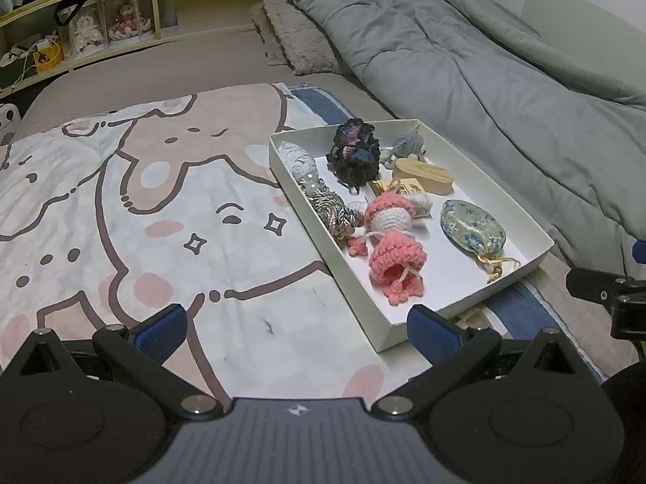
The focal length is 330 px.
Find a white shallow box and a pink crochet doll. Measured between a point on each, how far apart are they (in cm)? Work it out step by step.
White shallow box: pixel (455, 281), depth ≈ 33.9 cm
Pink crochet doll: pixel (398, 257), depth ≈ 29.8 cm
Difference across the image ≈ 8.8 cm
Depth difference = 33.9 - 29.8 = 4.1 cm
Distance = sqrt(difference across the image^2 + depth difference^2) = sqrt(8.8^2 + 4.1^2) = 9.7 cm
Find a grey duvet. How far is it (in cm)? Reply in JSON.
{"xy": [564, 136], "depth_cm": 36.3}
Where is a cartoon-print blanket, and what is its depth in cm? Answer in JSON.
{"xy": [90, 223], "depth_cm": 38.4}
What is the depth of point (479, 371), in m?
0.075
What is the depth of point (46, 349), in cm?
7.2
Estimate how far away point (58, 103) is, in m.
0.675
